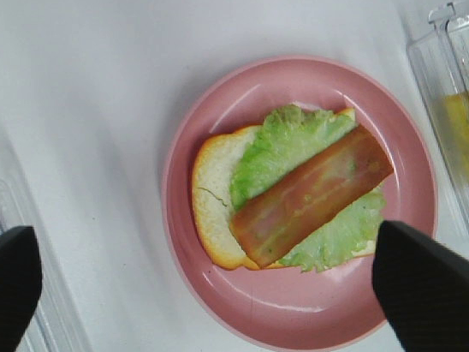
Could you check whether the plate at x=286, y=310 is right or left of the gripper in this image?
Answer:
right
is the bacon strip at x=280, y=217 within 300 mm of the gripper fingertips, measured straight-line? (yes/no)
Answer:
yes
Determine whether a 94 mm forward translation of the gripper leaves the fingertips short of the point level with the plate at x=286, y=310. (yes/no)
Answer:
yes
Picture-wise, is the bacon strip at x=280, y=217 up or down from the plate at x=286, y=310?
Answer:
up
